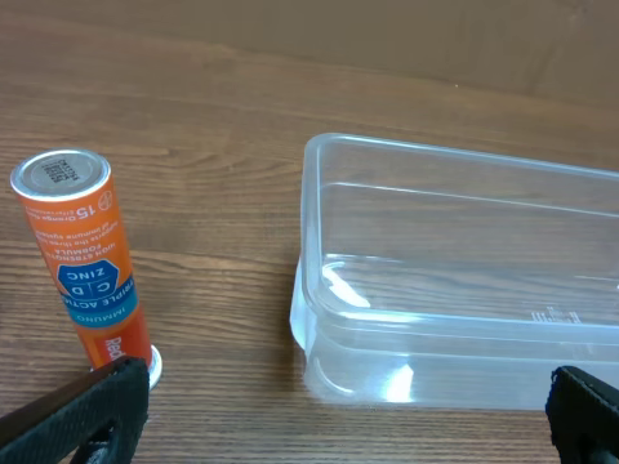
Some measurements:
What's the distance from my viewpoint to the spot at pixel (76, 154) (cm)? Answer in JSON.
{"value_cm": 14.6}
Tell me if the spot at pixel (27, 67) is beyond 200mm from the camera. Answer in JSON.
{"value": true}
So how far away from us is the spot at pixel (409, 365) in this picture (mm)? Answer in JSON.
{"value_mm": 200}
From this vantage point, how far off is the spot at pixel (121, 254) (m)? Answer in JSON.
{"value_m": 0.162}
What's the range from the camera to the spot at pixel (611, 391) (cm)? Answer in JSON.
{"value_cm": 7.3}
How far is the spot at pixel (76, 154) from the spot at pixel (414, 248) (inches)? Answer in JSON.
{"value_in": 8.9}
